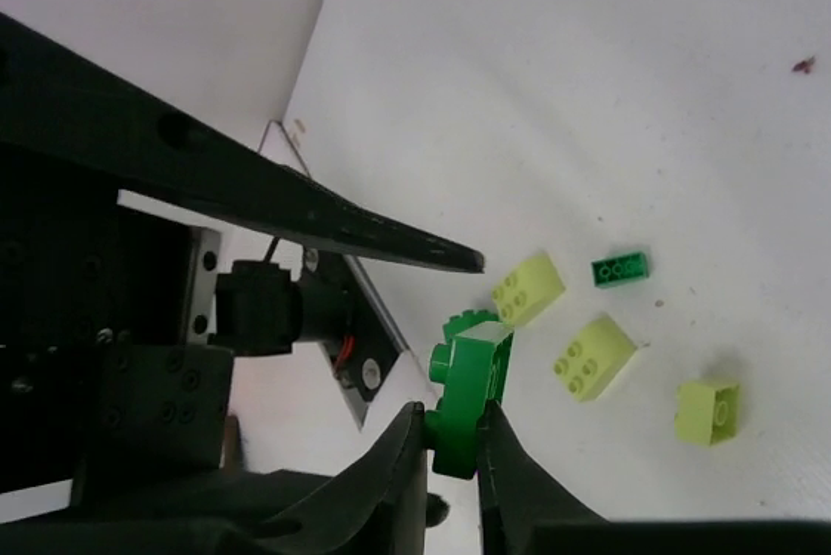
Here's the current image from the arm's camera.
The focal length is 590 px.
### What is the depth value of the small pale yellow-green brick at x=599, y=351?
The small pale yellow-green brick at x=599, y=351 is at a depth of 36.5 cm.

### How wide is the small pale yellow-green brick at x=599, y=351, for grasping purposes?
The width across the small pale yellow-green brick at x=599, y=351 works out to 3.4 cm.

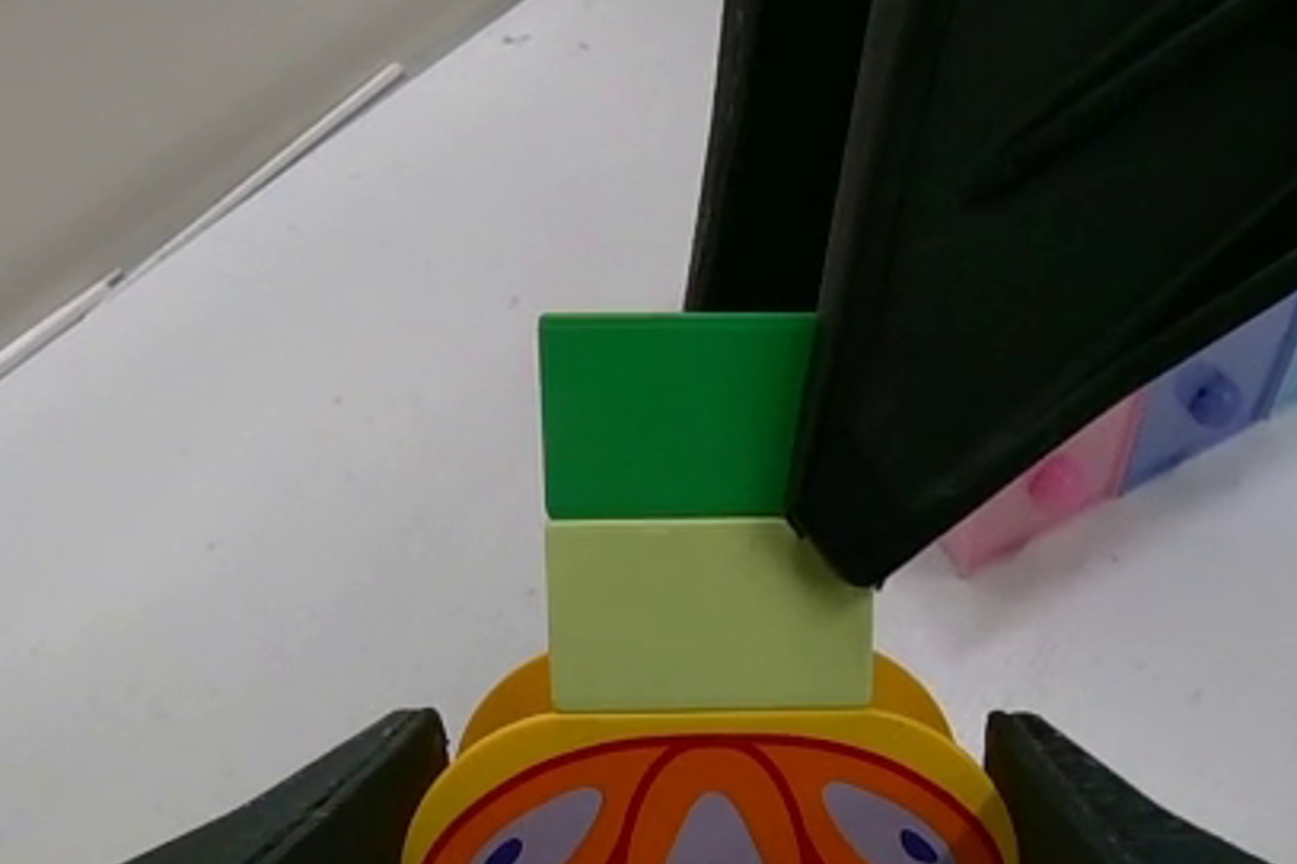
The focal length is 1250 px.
### What is the depth value of the green brick at x=670, y=412?
The green brick at x=670, y=412 is at a depth of 11.6 cm.

### How wide is the green brick at x=670, y=412, for grasping purposes?
The width across the green brick at x=670, y=412 works out to 2.3 cm.

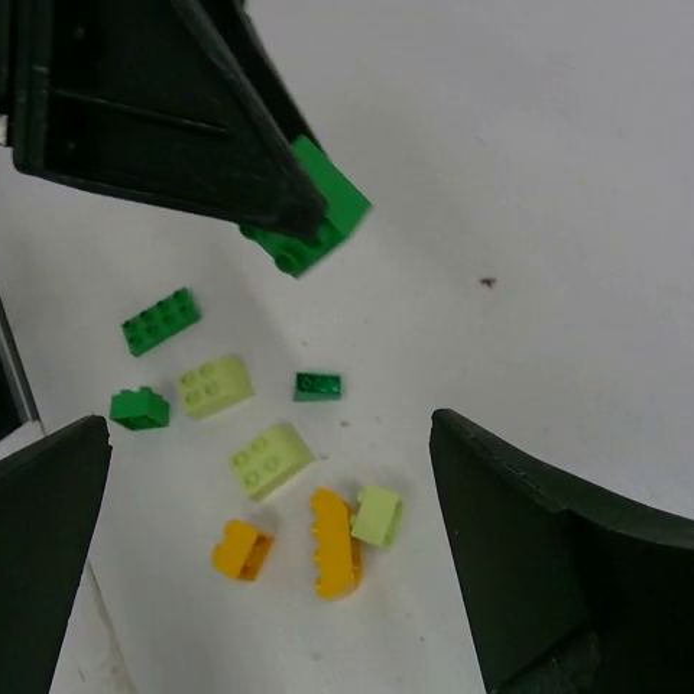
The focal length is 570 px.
### What is the depth value of the small pale yellow-green brick at x=217, y=383?
The small pale yellow-green brick at x=217, y=383 is at a depth of 41.1 cm.

